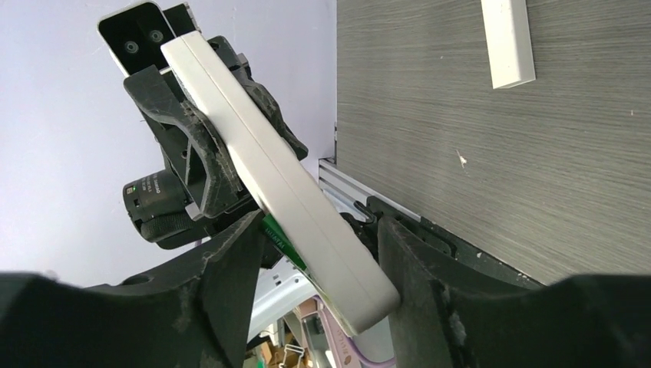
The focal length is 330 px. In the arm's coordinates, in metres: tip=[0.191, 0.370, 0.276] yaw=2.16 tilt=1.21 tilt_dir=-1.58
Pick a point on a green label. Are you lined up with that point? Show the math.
Green label: at (279, 234)
Spot straight below the gripper: (632, 164)
Gap right in the image ≈ 0.018 m (as if seen from straight overhead; perspective puts the point's pixel left of the landing spot)
Gap up in the image ≈ 0.007 m (as if seen from straight overhead; perspective puts the point's pixel below the landing spot)
Image right, in the arm's axes = (cos(yaw), sin(yaw)) = (cos(2.16), sin(2.16)) = (-0.556, 0.831)
Image up, in the arm's axes = (-sin(yaw), cos(yaw)) = (-0.831, -0.556)
Move = gap right · image right + gap up · image up = 0.018 · (-0.556, 0.831) + 0.007 · (-0.831, -0.556) = (-0.016, 0.011) m
Target = tip + move = (0.191, 0.370) + (-0.016, 0.011) = (0.175, 0.381) m
Length of the move = √((-0.016)² + 0.011²) = 0.019 m
Lined up (within 0.02 m)? 0.019 < 0.02, so yes
